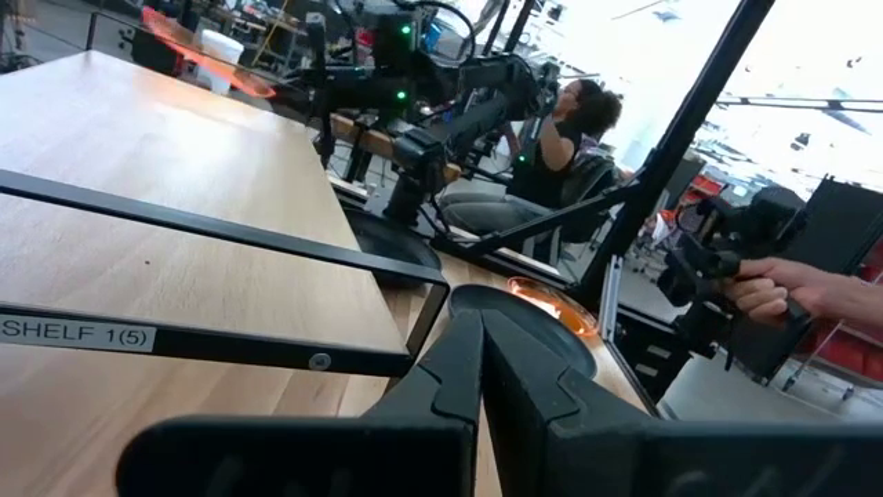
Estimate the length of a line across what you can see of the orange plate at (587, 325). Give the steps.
Real span ≈ 17.6 cm
Edge pixels: (513, 277), (597, 332)
Span in the image = √((597 - 513)² + (332 - 277)²) = 100 px
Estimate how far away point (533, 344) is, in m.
0.08
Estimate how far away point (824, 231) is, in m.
3.57
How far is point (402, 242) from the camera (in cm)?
69.6
